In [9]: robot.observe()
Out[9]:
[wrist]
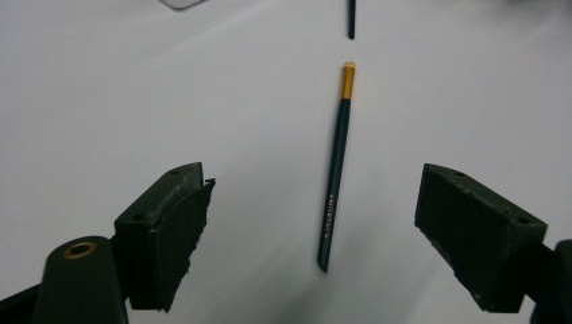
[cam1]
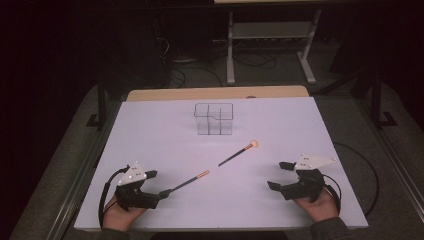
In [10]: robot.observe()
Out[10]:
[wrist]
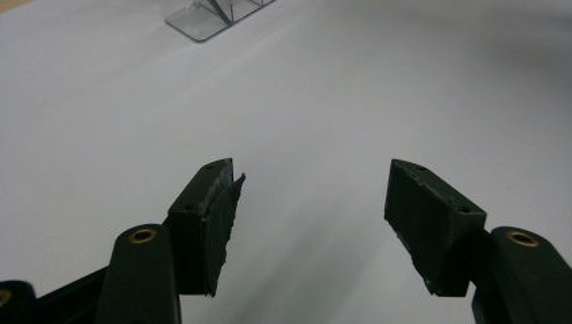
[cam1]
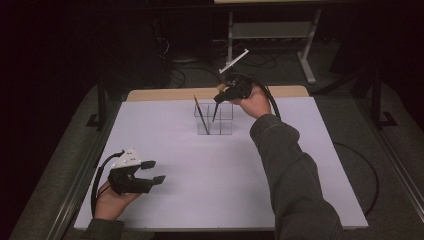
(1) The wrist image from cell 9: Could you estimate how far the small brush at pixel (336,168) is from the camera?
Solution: 166 mm
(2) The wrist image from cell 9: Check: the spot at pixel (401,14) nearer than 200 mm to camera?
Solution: no
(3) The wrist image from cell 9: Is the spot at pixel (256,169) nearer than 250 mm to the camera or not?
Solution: yes
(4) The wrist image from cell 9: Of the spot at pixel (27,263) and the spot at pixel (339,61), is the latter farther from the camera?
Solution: yes
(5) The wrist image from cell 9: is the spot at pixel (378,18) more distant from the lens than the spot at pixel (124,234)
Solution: yes
